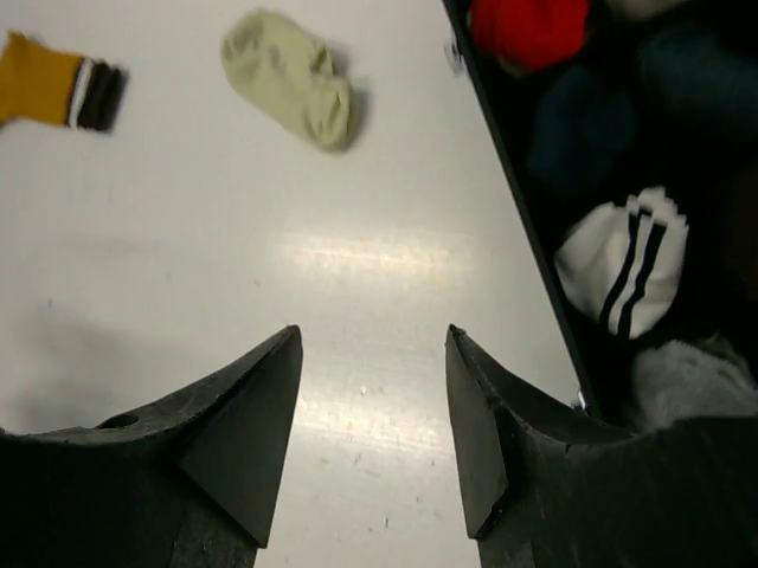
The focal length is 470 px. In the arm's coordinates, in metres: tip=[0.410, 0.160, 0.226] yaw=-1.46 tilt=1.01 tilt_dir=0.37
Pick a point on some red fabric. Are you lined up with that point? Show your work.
Red fabric: at (535, 34)
Going straight down, the gripper lands at: (490, 328)
Offset right in the image ≈ 0.041 m
Offset up in the image ≈ 0.188 m
Image right, in the arm's axes = (cos(yaw), sin(yaw)) = (cos(-1.46), sin(-1.46)) = (0.111, -0.994)
Image up, in the arm's axes = (-sin(yaw), cos(yaw)) = (0.994, 0.111)
Move = offset right × image right + offset up × image up = 0.041 × (0.111, -0.994) + 0.188 × (0.994, 0.111) = (0.191, -0.020) m
New position = tip + move = (0.410, 0.160) + (0.191, -0.020) = (0.601, 0.140) m
Length of the move = √(0.191² + (-0.020)²) = 0.192 m
Lined up (within 0.02 m)? 0.192 ≥ 0.02, so no
